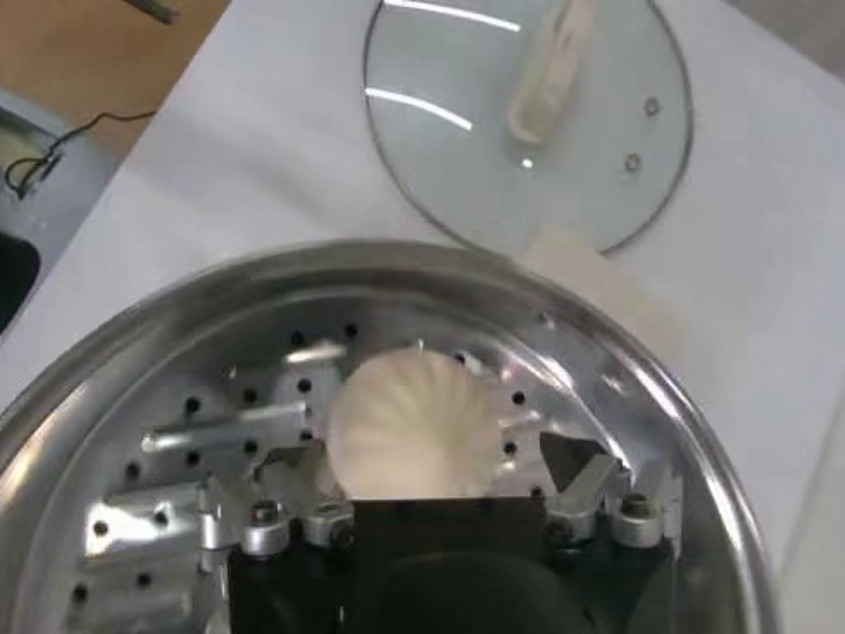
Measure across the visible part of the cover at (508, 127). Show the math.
Actual size ≈ 26.8 cm
Edge pixels: (373, 127), (690, 127)
Size in the image = 690 - 373 = 317 px
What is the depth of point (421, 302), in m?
0.26
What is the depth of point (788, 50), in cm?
52.0
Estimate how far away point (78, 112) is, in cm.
111.0
